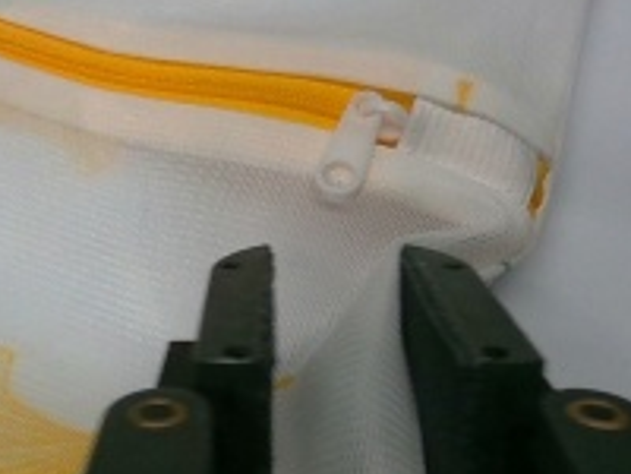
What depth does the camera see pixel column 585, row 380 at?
Roughly 12.4 cm from the viewpoint.

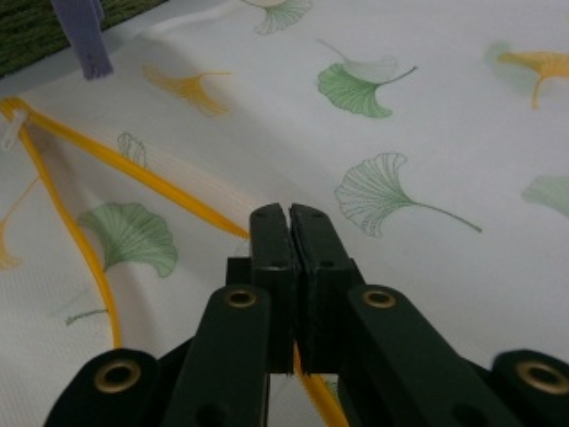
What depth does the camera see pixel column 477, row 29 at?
Roughly 25.5 cm from the viewpoint.

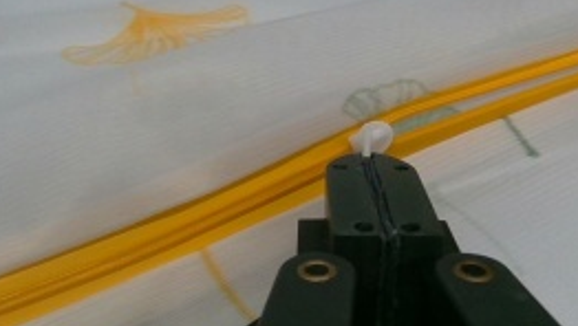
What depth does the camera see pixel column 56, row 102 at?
Roughly 14.8 cm from the viewpoint.

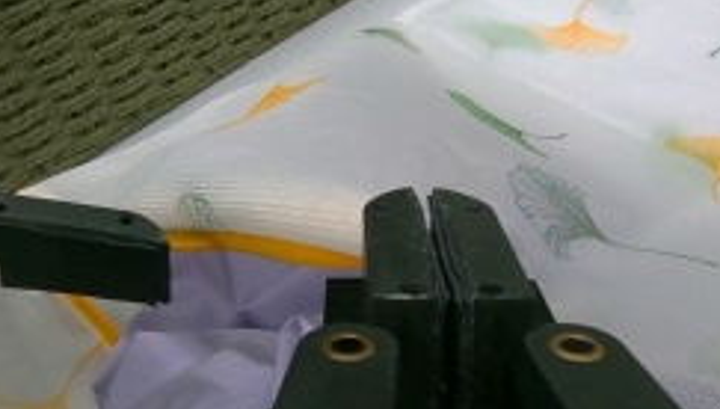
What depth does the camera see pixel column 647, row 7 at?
Roughly 36.3 cm from the viewpoint.

